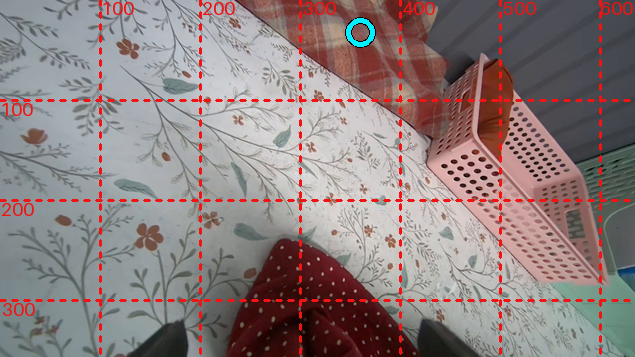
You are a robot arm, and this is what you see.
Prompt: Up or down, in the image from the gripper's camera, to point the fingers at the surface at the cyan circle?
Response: Judging by the wrist camera, the tool tip reaches alignment with the surface at the cyan circle by moving up.

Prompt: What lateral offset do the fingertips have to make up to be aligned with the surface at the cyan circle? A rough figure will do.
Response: The left/right displacement of the surface at the cyan circle relative to the tool tip is 4 in to the right.

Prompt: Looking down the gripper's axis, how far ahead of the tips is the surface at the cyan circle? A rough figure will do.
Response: The gripper's remaining advance to be level with the surface at the cyan circle is 14 in.

